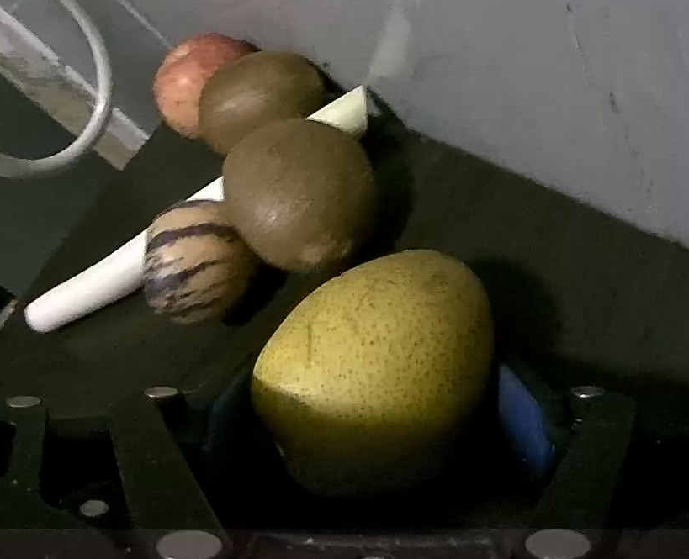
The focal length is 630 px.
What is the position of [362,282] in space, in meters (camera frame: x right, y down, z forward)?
(0.004, 0.001, 0.137)

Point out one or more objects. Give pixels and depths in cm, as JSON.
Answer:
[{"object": "yellow speckled pear", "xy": [376, 357], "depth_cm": 12.1}]

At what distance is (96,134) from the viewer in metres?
0.571

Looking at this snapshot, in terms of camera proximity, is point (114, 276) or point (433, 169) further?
point (114, 276)

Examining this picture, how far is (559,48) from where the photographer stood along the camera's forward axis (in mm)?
126

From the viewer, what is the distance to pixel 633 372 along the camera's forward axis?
0.484 ft

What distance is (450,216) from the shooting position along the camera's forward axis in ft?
0.709

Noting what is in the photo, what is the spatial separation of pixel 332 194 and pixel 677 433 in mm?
141

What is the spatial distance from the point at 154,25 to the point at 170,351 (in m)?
0.436

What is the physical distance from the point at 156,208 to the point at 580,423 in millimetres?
321

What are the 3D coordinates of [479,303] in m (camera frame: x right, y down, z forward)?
(0.030, 0.005, 0.138)

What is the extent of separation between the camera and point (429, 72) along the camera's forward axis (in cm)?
19.4

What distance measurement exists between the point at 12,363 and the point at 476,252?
13.25 inches

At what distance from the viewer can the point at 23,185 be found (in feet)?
3.231

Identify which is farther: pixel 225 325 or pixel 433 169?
pixel 225 325

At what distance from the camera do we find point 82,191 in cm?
104.1

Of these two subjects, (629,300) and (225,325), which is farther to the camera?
(225,325)

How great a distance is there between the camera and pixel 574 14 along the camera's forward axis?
0.365 feet
